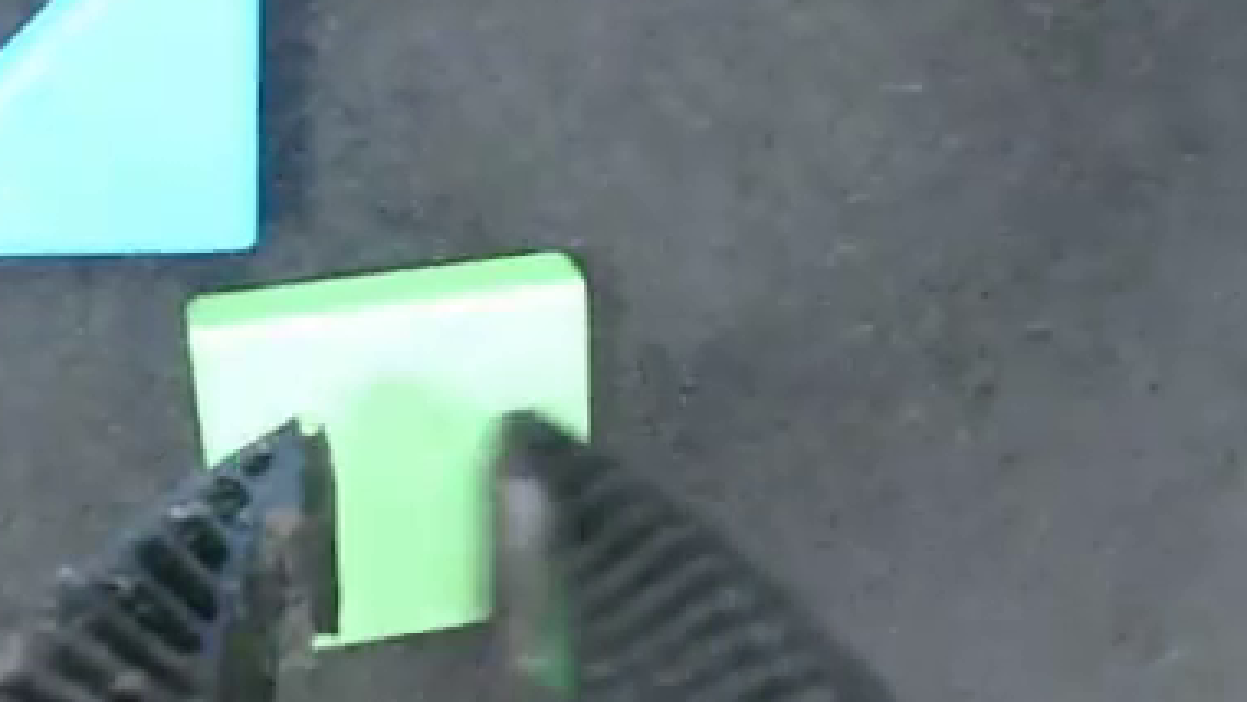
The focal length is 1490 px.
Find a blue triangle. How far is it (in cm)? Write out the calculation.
Location: (116, 113)
Opposite edges: (26, 24), (247, 248)
Apparent size = sqrt((247 - 26)^2 + (248 - 24)^2) = 315 px
Physical size: about 2.6 cm
Distance = focal length * physical size / apparent size = 1490 * 2.6 / 315 = 12.3 cm
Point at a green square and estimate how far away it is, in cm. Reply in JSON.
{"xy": [392, 352], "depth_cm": 13.3}
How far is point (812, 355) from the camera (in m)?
0.15
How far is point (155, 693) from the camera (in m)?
0.10
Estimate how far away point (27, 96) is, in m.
0.12
